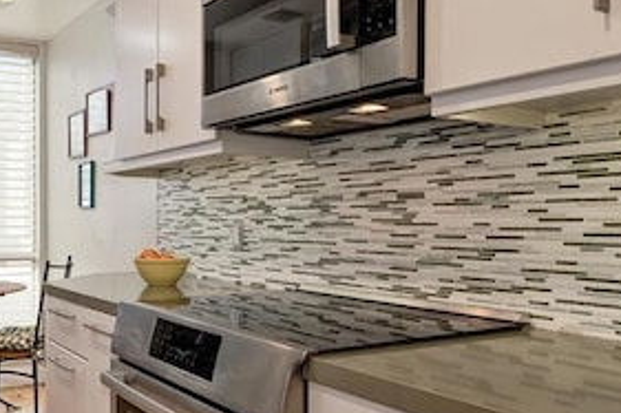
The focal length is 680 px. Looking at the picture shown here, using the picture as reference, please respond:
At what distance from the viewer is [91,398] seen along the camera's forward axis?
6.53ft

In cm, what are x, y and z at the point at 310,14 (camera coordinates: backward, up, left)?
(-161, 44, 1)

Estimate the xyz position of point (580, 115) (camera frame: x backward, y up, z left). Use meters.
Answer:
(-1.51, 0.18, -0.53)

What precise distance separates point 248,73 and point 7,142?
3.28m

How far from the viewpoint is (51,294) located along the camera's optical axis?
228cm

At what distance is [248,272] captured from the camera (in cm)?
244

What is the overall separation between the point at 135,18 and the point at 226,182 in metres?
0.68

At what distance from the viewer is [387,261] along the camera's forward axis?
6.24 feet

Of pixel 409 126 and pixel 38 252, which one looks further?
pixel 38 252

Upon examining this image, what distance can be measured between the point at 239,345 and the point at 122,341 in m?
0.55

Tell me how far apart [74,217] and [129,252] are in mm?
940

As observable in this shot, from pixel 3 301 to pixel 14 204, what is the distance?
0.68m

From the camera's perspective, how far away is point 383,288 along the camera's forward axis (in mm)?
1908

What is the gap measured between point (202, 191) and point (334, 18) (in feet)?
4.59

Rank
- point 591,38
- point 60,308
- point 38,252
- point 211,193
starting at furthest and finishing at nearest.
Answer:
point 38,252 > point 211,193 > point 60,308 > point 591,38

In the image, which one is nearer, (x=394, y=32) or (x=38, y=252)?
(x=394, y=32)

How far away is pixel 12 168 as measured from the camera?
14.7 ft

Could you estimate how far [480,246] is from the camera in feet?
5.47

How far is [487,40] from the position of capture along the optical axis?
1.28 metres

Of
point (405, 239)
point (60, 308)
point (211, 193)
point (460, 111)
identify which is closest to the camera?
point (460, 111)

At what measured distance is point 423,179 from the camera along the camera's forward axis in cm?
181

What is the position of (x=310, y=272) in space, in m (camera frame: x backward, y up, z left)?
(-2.16, -0.21, 0.01)

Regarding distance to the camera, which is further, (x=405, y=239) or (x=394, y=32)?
(x=405, y=239)
